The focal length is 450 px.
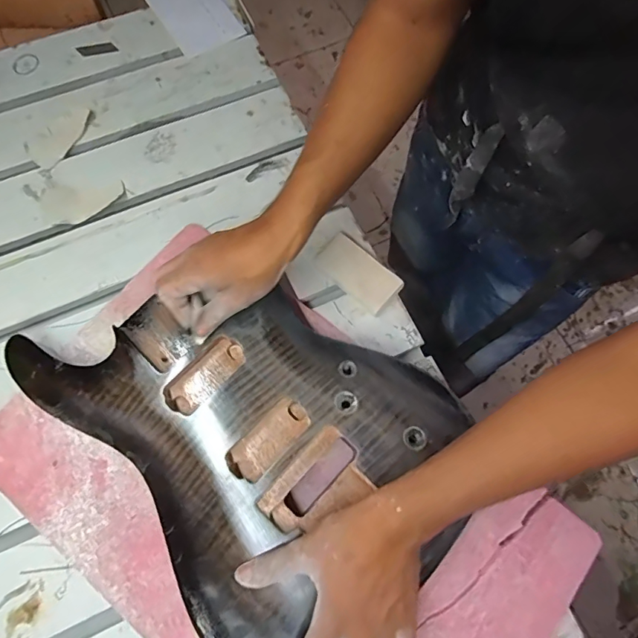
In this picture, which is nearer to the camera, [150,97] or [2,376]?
[2,376]

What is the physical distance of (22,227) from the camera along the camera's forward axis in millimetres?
539

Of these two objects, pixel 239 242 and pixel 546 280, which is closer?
pixel 239 242

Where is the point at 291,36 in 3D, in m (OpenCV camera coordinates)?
(-0.100, -1.040, 1.659)

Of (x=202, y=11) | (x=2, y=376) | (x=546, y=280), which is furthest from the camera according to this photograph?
(x=202, y=11)

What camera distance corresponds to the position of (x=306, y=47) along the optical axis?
5.402ft

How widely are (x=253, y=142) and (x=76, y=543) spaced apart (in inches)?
19.36

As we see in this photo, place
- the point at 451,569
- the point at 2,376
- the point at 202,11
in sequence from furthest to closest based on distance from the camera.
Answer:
the point at 202,11
the point at 2,376
the point at 451,569

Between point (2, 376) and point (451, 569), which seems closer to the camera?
point (451, 569)

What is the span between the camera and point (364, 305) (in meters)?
0.506

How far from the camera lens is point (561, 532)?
1.445 feet

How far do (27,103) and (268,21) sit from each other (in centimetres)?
137.4

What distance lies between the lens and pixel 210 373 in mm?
454

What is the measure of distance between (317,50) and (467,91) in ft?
4.550

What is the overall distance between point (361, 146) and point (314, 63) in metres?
1.443

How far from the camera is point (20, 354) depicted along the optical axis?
0.447 meters

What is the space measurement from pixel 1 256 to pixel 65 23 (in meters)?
1.570

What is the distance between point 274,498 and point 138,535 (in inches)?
5.57

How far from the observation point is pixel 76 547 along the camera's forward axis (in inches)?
16.76

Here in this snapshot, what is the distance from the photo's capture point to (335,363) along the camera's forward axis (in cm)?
45.0

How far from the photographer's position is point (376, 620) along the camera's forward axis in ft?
1.163

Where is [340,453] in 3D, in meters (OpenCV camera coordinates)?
(0.023, 0.140, 0.468)

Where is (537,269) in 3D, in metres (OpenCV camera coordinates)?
(0.267, -0.060, 0.552)
